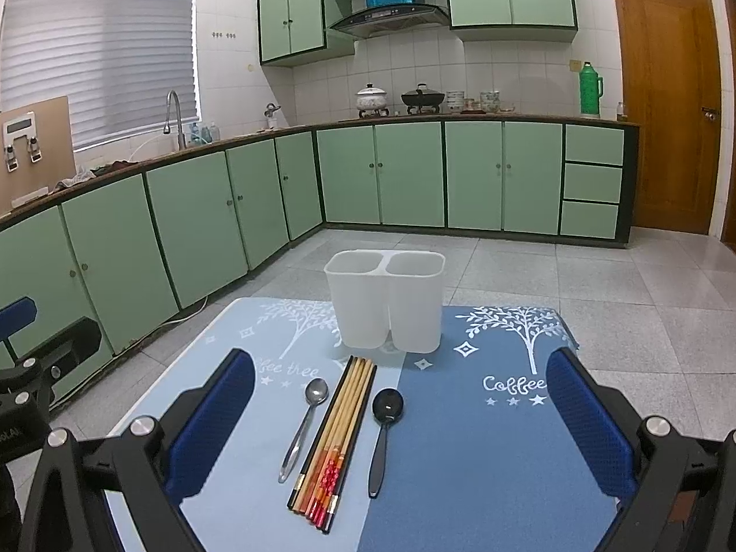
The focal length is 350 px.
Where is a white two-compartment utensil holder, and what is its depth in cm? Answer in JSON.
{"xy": [382, 291], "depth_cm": 44.2}
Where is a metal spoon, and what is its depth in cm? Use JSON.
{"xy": [318, 391], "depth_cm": 40.0}
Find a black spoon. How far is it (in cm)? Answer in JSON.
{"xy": [388, 401], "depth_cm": 37.3}
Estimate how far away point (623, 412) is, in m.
0.071
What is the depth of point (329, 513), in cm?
25.0
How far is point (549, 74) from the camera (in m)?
2.144
